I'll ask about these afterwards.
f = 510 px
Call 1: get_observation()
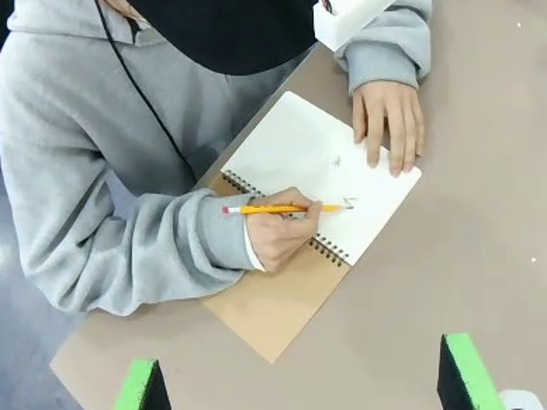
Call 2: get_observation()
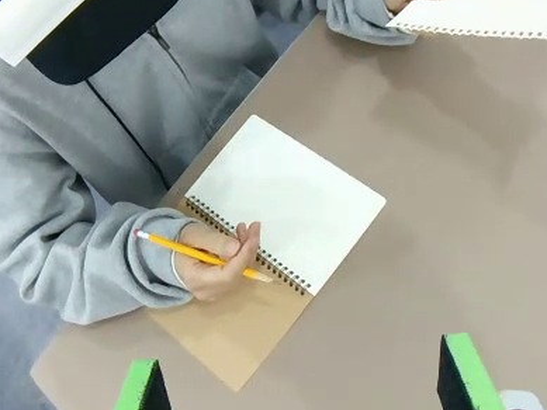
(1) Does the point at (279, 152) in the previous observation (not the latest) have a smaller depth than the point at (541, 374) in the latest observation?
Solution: No.
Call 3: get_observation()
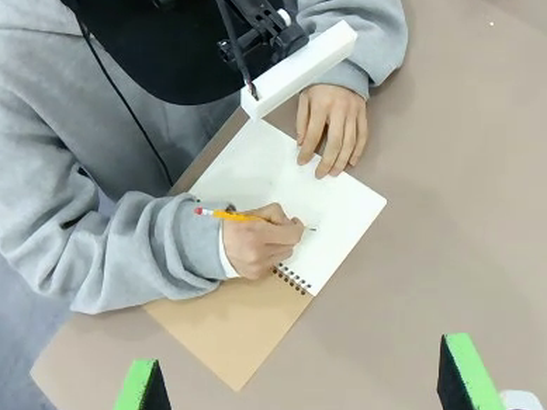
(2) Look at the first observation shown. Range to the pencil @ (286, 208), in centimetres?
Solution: 53.2
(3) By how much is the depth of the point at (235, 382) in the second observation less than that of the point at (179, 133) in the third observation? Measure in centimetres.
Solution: 14.2
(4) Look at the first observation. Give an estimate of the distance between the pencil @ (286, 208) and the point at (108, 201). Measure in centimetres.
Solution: 23.2
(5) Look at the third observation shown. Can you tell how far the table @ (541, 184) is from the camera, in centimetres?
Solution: 55.0
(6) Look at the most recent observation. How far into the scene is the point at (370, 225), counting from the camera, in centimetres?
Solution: 57.9
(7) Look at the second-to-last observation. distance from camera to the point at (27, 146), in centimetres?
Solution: 55.6
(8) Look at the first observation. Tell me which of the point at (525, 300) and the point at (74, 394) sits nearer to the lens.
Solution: point at (525, 300)
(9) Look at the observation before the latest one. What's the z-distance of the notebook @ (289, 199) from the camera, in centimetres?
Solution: 60.8
